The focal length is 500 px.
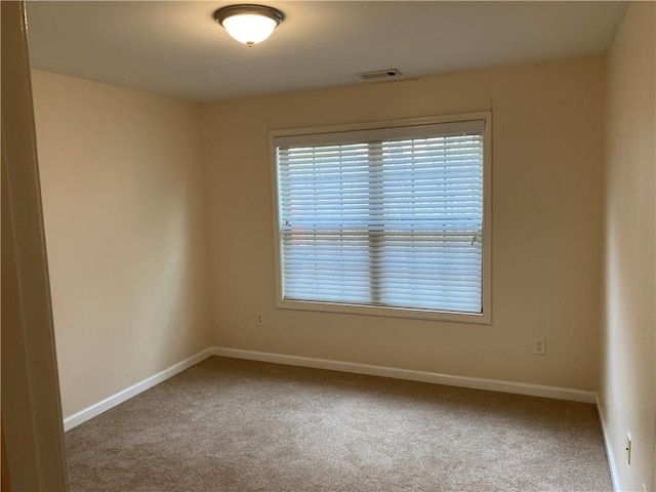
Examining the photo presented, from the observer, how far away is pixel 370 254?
159 inches

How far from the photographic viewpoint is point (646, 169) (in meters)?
1.86

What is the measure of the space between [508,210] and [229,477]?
8.12ft

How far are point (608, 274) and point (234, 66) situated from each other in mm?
2605

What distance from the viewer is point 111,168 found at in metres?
3.62

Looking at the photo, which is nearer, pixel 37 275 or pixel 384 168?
pixel 37 275

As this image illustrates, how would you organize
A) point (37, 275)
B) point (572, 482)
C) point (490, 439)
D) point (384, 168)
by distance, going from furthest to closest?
point (384, 168) > point (490, 439) > point (572, 482) > point (37, 275)

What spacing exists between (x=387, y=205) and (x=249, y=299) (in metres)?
1.55

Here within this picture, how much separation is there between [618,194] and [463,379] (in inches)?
72.3

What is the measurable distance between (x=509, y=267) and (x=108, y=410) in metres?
3.04

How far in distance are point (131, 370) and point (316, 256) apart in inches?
66.9

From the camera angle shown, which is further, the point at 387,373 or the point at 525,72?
the point at 387,373

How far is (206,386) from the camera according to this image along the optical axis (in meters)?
3.96

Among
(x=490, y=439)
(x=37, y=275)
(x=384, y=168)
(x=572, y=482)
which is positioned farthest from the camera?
(x=384, y=168)

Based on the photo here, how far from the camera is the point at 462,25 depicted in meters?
2.50

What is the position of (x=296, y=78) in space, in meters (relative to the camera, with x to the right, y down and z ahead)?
(-0.22, -1.20, 3.59)

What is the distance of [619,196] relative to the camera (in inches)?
98.6

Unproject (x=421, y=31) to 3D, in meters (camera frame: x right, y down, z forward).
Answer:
(0.48, -1.10, 2.58)

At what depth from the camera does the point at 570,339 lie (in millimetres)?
3453

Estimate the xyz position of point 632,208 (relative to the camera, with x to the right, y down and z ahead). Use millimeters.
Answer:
(1285, -158, 2115)

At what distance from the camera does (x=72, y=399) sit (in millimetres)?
3352

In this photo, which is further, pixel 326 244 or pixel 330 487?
pixel 326 244

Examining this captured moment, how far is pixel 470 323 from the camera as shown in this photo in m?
3.72
